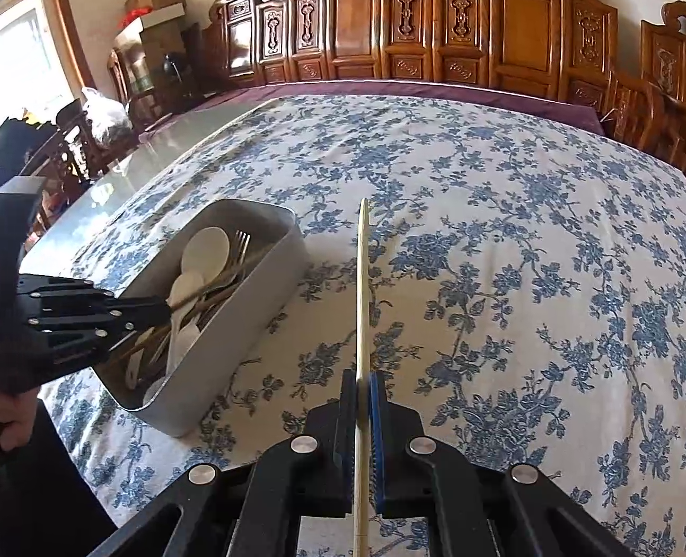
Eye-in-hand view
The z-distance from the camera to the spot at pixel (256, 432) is 20.4 cm.
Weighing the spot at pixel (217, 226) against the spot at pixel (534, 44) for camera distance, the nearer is the spot at pixel (217, 226).
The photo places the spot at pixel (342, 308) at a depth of 26.5 cm.
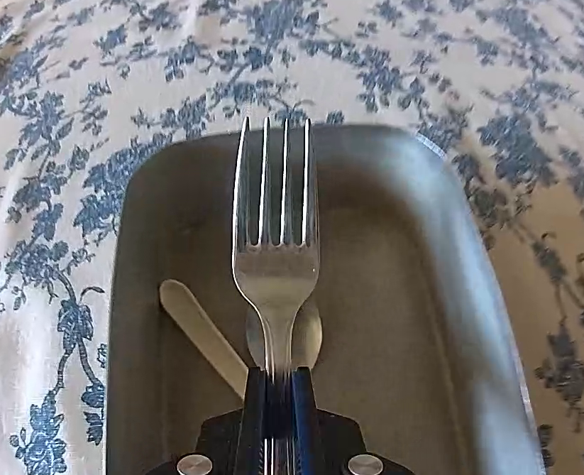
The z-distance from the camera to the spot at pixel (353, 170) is 18.5 cm.
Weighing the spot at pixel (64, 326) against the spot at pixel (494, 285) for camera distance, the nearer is the spot at pixel (494, 285).
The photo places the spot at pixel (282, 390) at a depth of 11.6 cm.
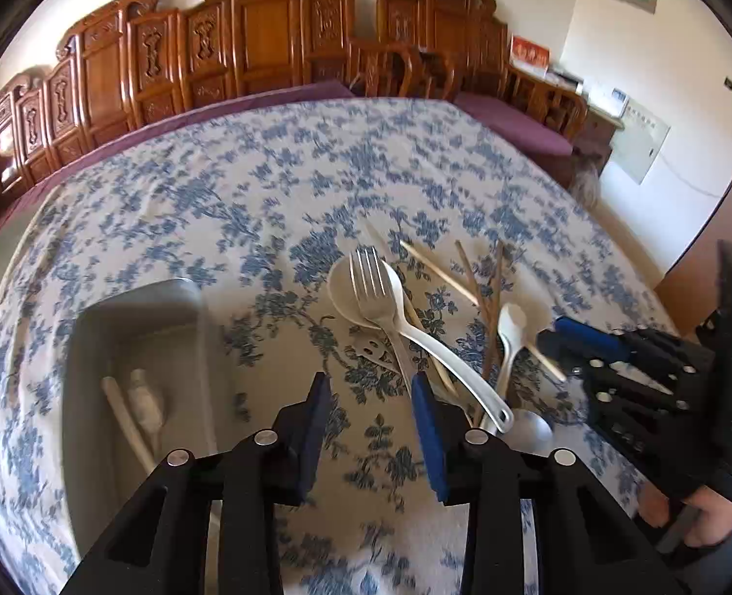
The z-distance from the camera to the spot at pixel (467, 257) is 28.0 cm.
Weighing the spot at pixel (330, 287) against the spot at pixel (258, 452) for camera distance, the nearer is the spot at pixel (258, 452).
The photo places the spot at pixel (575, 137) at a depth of 93.6 cm.
